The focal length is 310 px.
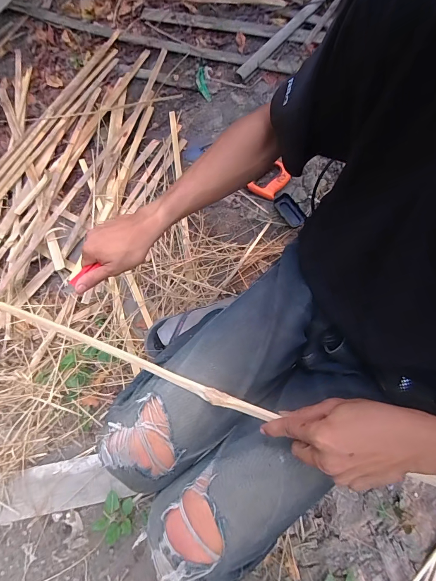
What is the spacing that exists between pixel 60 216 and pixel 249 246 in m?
0.54

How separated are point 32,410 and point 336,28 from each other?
3.107 feet

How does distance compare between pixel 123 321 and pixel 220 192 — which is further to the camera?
pixel 123 321

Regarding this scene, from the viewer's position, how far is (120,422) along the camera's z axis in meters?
0.39

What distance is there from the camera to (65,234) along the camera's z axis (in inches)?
34.69

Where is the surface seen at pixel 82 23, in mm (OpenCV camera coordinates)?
(-458, -905, 1056)

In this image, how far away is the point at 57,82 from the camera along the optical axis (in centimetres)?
103.5

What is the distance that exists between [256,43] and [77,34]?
59.7 cm

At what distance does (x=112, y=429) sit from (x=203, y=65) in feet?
3.54

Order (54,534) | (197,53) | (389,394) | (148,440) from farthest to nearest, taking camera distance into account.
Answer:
(197,53) → (54,534) → (389,394) → (148,440)

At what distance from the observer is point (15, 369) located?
0.84 m

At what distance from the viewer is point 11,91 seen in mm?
1023

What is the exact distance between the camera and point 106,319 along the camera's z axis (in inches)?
33.43

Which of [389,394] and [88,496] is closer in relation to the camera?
[389,394]

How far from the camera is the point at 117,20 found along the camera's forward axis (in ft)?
3.52

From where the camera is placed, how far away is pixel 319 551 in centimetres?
70.9

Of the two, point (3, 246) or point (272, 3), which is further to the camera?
point (272, 3)

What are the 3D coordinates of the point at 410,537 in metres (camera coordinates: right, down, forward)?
(0.428, 0.549, 0.692)

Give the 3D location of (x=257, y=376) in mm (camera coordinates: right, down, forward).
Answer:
(53, 116, 420)

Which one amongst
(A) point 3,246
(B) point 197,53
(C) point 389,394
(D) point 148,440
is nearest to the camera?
(D) point 148,440

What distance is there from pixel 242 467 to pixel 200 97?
1015mm

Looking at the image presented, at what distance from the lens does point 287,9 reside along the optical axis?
100.3 centimetres

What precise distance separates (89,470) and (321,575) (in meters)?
0.59
